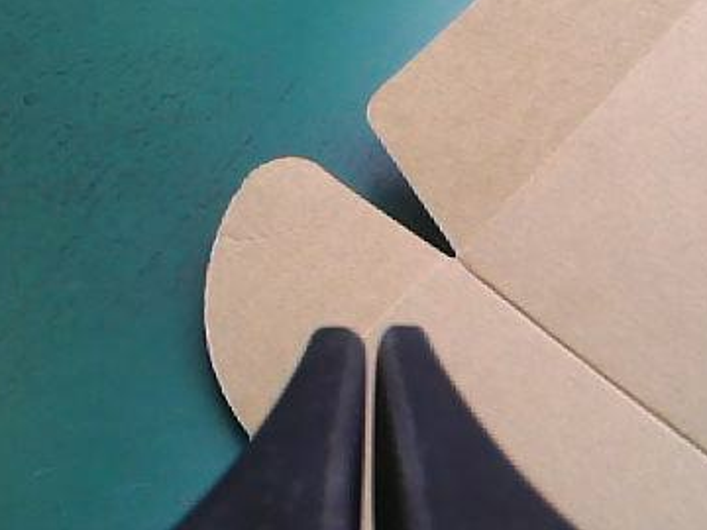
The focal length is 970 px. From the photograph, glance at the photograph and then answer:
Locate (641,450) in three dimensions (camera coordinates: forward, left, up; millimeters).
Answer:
(341, -97, -62)

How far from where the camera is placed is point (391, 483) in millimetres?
93

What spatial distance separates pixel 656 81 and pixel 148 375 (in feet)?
0.758

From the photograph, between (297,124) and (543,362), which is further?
(297,124)

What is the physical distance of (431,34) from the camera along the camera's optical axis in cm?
52.3

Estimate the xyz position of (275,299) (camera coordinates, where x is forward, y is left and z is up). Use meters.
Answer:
(0.383, 0.030, -0.013)

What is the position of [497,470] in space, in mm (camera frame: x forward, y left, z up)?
(89, -13, -18)

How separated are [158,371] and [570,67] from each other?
8.27 inches

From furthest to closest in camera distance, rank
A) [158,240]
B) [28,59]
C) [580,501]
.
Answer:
1. [28,59]
2. [158,240]
3. [580,501]

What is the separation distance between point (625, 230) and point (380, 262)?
0.095 metres

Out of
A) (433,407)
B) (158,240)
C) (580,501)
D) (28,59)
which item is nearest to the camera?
(433,407)

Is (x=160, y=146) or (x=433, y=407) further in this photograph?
(x=160, y=146)

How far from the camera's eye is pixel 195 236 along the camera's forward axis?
1.363 feet

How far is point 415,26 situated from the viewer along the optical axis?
52.7 cm

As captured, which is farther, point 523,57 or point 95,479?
point 523,57

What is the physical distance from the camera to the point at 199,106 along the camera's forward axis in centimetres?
47.6

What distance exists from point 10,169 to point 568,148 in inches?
9.75

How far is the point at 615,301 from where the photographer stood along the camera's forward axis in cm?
35.8

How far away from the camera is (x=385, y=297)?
0.378 meters

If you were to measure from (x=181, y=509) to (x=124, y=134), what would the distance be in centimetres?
19.7

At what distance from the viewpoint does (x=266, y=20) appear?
0.529 metres

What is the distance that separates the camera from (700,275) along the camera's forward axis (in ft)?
1.156

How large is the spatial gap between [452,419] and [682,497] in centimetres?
26.2
